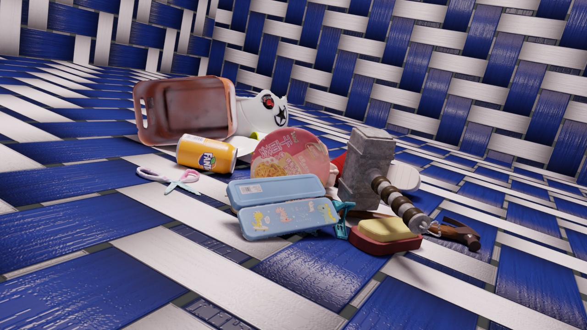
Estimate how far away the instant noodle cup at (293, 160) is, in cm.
97.4
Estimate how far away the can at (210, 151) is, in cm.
105.9
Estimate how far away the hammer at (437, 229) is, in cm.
96.6
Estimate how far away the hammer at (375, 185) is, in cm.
82.9
